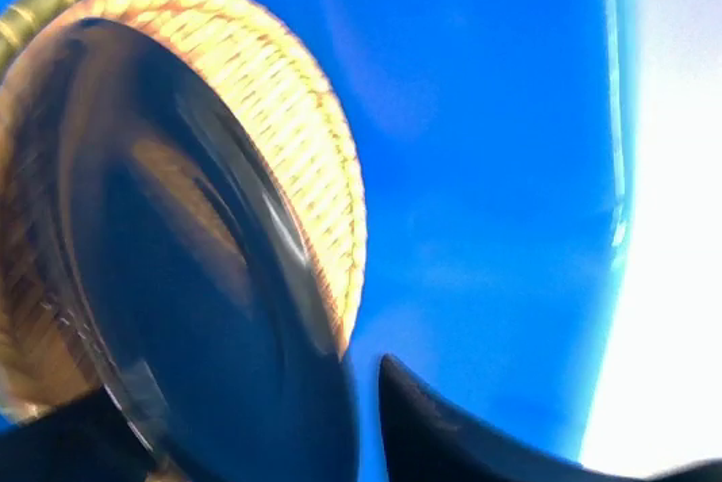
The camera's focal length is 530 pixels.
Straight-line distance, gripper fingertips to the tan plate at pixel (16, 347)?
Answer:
0.07 m
